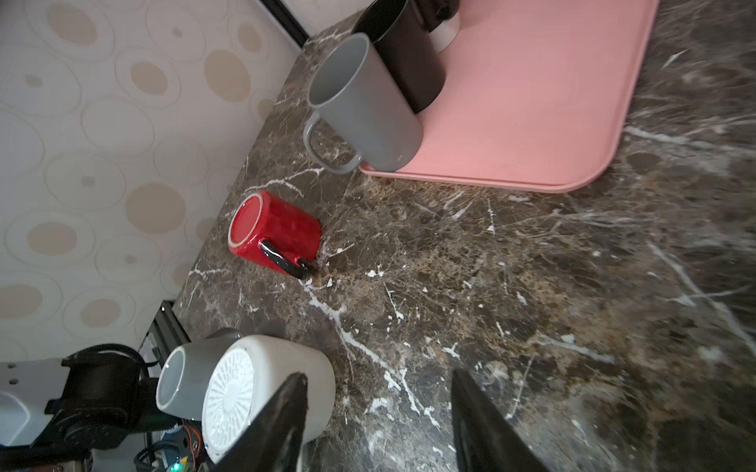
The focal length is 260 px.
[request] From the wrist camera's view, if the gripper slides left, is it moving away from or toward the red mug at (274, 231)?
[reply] toward
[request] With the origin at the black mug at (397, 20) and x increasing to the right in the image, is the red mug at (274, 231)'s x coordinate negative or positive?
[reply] negative
